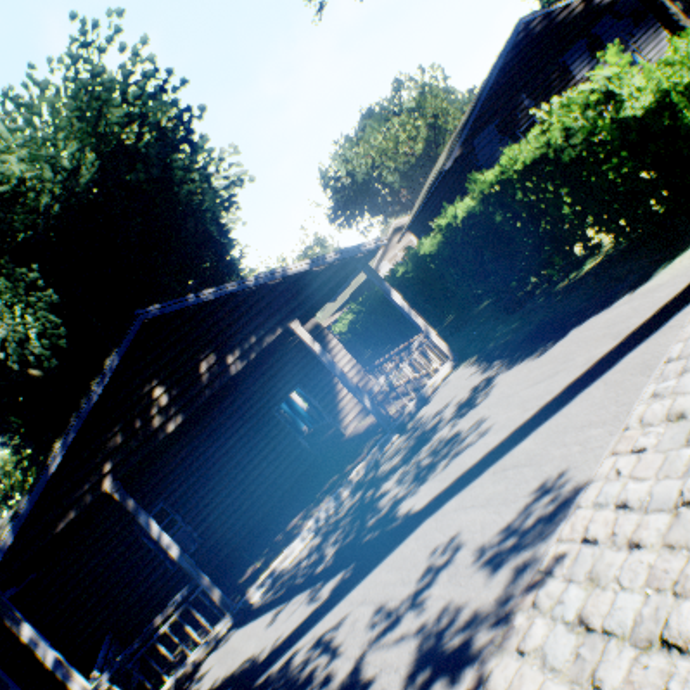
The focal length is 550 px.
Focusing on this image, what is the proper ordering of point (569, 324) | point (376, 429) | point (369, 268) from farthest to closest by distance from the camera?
point (376, 429) > point (369, 268) > point (569, 324)

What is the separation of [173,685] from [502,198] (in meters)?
11.3

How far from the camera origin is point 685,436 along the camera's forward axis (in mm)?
4692

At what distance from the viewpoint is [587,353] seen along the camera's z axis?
7.95 metres

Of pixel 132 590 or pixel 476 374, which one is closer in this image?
pixel 476 374

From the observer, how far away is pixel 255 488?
16.7 m

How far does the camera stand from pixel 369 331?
31.9 metres

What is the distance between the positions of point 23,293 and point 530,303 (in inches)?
651

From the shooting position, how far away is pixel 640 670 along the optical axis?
131 inches

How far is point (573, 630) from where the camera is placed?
404cm

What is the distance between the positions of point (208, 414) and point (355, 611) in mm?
10487

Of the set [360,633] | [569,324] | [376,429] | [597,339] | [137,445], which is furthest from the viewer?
[376,429]

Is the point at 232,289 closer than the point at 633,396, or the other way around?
the point at 633,396

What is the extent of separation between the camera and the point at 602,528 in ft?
15.3

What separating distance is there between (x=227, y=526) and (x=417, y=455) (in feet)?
26.1

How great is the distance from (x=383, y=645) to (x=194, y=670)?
250 inches

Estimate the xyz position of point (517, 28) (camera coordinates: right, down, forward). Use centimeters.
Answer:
(694, -1268, 2115)

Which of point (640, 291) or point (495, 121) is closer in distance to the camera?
point (640, 291)

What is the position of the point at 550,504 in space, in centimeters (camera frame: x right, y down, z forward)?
(208, 158, 562)

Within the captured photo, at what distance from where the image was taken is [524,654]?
14.0 ft

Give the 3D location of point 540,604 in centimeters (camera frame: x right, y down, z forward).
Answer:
(159, 208, 456)

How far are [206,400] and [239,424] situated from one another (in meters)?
4.94

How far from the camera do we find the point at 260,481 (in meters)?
16.8
